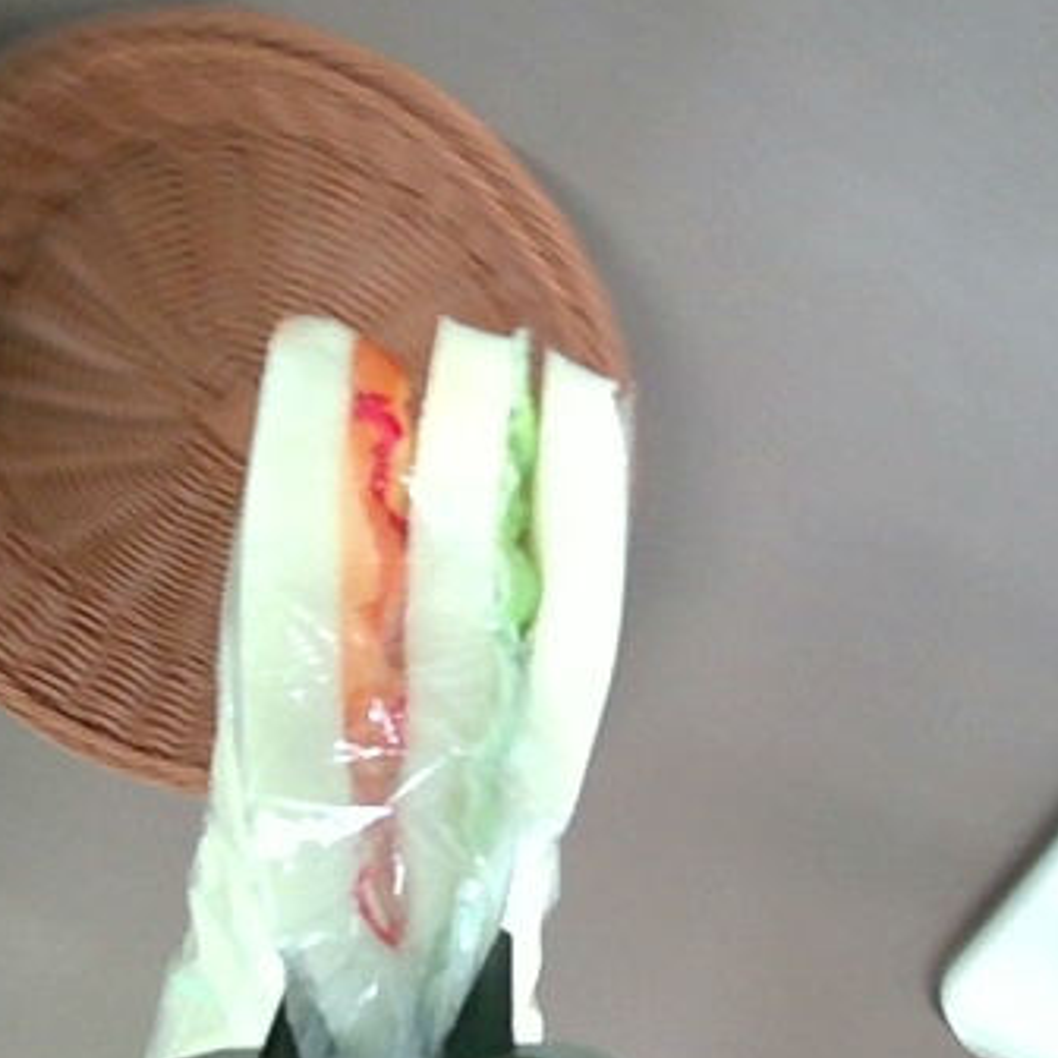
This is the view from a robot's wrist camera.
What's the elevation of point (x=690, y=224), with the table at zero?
0.000 metres
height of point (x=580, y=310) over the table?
0.060 metres
